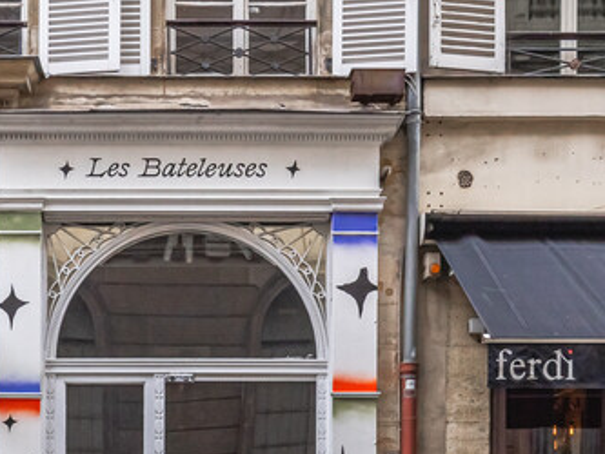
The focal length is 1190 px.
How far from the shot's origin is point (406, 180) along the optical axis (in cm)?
958

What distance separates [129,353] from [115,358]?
0.12 meters

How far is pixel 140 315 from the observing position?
933 cm

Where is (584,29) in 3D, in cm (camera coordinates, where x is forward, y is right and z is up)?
(1012, 231, 162)

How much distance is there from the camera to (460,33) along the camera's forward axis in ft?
31.8

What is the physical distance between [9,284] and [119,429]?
144 centimetres

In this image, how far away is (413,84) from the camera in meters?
9.54

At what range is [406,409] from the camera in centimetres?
942

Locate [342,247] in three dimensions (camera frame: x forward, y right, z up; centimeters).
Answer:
(940, 31, -17)

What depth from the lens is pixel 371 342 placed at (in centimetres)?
941

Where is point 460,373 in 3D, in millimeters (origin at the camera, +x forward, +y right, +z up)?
(9600, 1249, -1169)

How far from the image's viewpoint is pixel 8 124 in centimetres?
903

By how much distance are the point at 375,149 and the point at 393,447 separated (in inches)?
93.2

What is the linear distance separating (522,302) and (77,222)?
11.3 feet

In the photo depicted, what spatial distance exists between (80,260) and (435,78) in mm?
3160

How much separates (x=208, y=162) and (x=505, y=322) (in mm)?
2588

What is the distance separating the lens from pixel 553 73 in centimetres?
992

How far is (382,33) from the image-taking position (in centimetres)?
956
